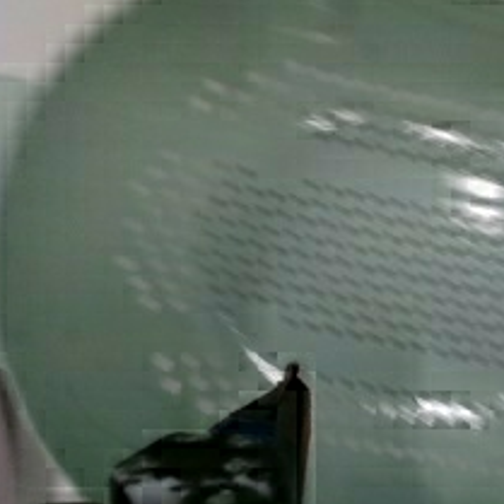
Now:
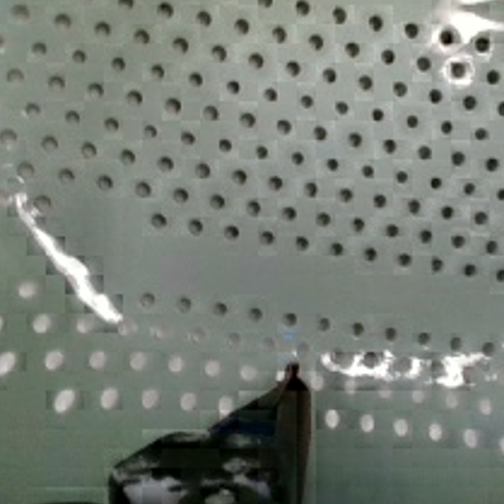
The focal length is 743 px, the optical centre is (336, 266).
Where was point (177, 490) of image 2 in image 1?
on the gripper
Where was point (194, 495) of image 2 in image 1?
on the gripper
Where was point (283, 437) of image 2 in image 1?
on the gripper
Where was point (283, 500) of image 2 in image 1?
on the gripper
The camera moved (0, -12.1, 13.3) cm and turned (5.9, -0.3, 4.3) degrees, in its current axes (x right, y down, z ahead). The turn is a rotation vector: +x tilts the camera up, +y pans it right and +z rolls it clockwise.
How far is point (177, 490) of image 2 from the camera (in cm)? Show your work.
Match in image 1: it moves with the camera, so can't triangulate
Depth ~ 10.5 cm
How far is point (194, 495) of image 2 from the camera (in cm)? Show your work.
Match in image 1: it moves with the camera, so can't triangulate
Depth ~ 10.4 cm
